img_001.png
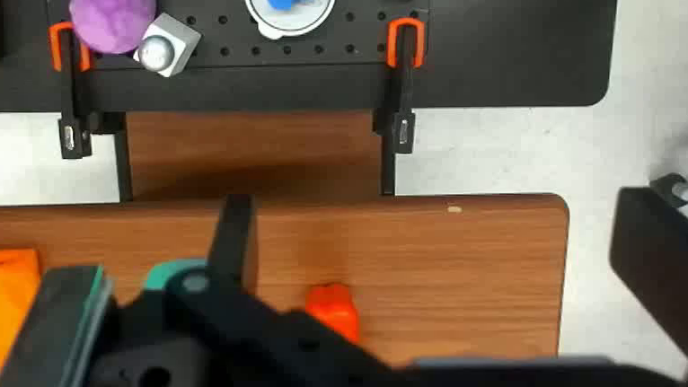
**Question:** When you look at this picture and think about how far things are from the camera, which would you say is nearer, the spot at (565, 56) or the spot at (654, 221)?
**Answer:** spot at (654, 221)

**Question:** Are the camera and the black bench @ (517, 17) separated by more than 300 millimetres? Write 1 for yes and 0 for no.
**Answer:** 1

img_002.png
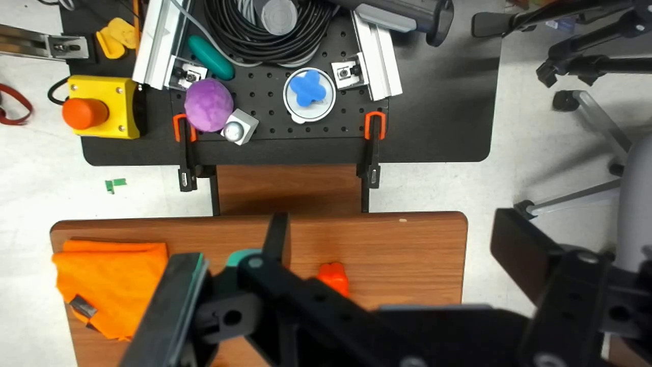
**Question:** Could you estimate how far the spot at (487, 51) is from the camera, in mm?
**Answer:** 522

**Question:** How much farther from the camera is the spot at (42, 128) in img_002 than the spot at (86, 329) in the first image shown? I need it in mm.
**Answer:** 1181

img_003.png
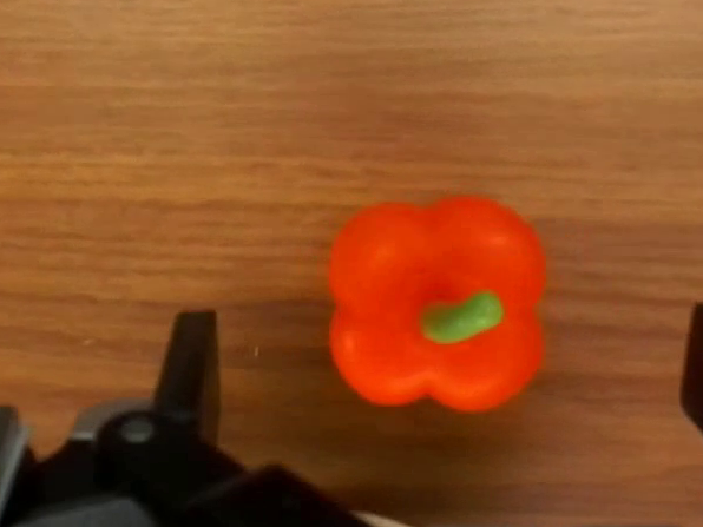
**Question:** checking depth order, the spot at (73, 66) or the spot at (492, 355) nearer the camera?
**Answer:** spot at (492, 355)

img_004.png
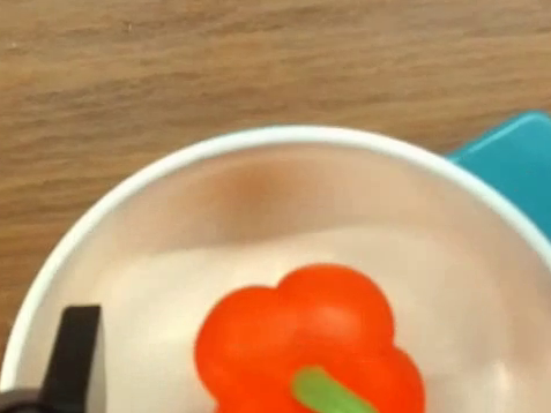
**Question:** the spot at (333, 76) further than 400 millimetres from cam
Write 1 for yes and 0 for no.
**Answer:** 0

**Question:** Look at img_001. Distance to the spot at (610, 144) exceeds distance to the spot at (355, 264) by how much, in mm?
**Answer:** 785

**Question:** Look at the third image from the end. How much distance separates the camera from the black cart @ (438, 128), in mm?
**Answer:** 543

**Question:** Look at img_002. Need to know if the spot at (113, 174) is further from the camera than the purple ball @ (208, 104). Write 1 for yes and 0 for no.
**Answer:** 1

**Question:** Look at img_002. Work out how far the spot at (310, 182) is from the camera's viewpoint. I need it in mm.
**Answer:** 732

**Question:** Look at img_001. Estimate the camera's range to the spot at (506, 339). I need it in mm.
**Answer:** 580

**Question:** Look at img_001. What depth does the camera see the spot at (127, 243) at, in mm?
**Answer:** 535

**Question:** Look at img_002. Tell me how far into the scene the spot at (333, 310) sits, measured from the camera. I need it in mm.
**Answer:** 86

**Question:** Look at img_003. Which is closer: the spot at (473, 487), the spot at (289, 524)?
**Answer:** spot at (289, 524)

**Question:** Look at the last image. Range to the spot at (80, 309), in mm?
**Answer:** 147

